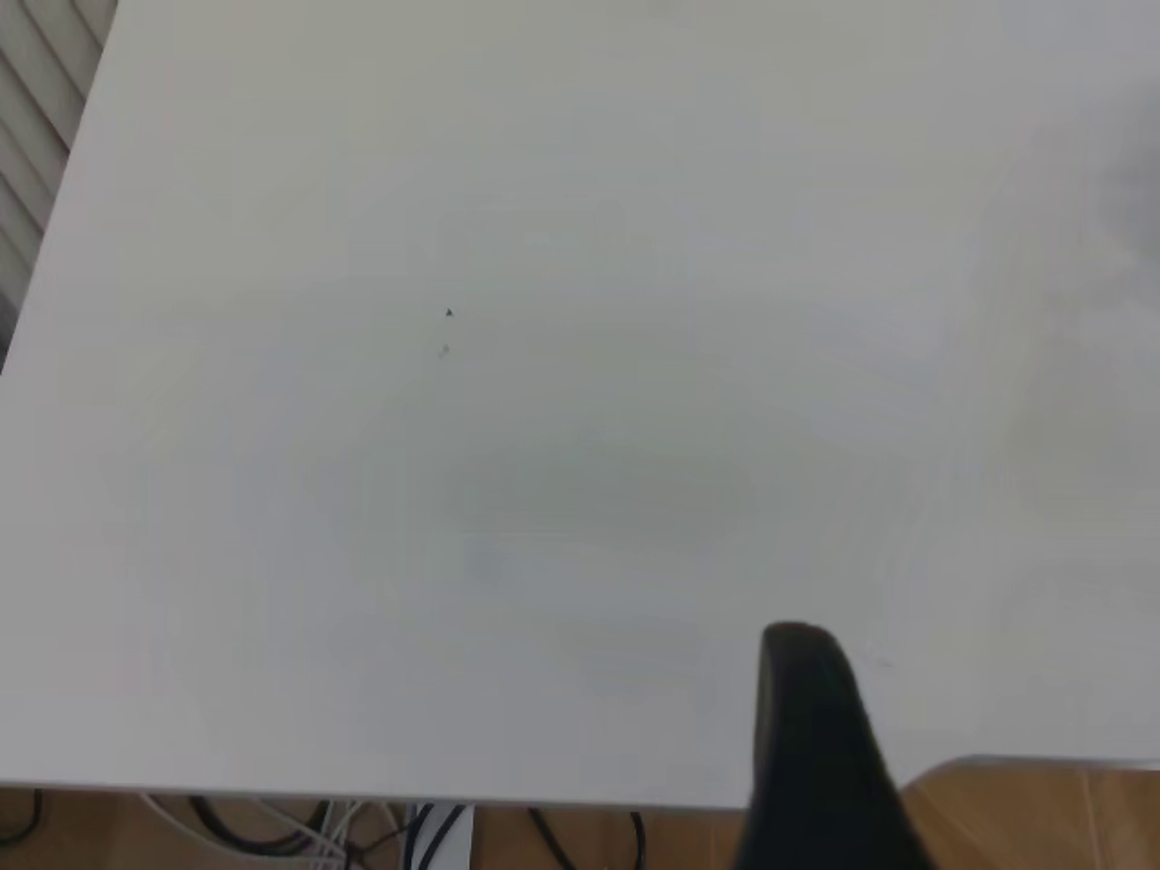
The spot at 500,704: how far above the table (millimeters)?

0 millimetres.

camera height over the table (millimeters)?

472 millimetres.

